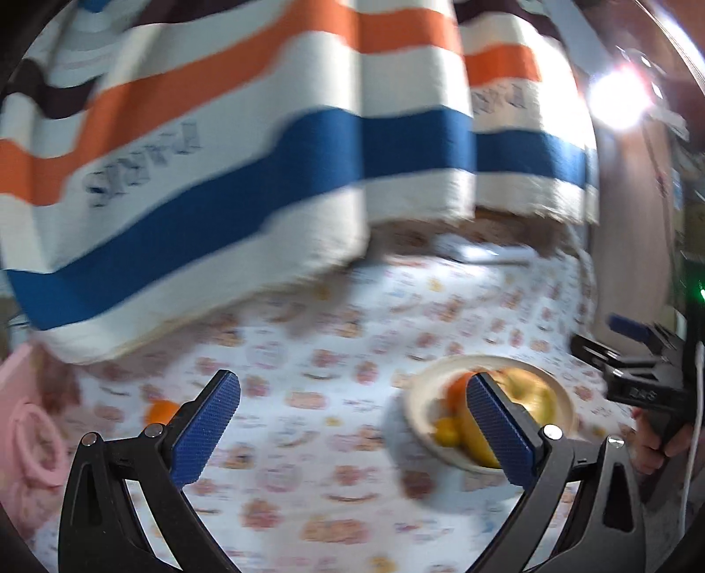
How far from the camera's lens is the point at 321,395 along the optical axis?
30.2 cm

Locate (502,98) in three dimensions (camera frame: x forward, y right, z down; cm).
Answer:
(25.0, 20.4, -26.5)

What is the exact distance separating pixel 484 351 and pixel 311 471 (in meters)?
0.297

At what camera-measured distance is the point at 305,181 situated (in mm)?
165

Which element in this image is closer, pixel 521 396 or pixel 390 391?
pixel 521 396

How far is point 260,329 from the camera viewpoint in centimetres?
26.7

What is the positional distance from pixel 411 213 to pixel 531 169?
19.5cm

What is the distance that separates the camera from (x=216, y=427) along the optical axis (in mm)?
81

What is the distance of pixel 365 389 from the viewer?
0.314 metres

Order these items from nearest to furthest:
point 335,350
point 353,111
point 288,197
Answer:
point 288,197 < point 353,111 < point 335,350

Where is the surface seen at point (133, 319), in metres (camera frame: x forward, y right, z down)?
(0.180, -0.192, 0.022)

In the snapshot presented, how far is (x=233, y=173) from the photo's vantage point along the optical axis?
0.191m

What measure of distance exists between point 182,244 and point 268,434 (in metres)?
0.202

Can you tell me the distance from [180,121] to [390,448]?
0.363 m

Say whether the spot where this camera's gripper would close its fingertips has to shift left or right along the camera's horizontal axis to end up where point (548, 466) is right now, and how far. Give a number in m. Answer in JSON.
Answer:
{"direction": "right", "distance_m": 0.051}

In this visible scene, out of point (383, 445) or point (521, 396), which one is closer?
point (521, 396)

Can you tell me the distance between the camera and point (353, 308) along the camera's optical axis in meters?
0.287

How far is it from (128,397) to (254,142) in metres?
0.311

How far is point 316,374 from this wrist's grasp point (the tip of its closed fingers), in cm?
17.9

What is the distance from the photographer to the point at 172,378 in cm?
24.3

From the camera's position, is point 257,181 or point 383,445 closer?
point 257,181

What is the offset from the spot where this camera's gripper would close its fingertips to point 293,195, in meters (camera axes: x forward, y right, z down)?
(0.037, -0.038, -0.100)

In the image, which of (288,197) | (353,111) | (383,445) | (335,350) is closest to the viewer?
(288,197)

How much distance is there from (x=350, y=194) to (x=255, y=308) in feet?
0.492

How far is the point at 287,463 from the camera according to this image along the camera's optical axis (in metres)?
0.208

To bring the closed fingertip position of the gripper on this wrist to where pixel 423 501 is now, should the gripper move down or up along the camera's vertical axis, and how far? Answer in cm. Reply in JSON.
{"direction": "down", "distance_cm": 13.0}

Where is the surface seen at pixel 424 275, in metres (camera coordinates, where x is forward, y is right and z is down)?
(0.307, 0.085, -0.022)
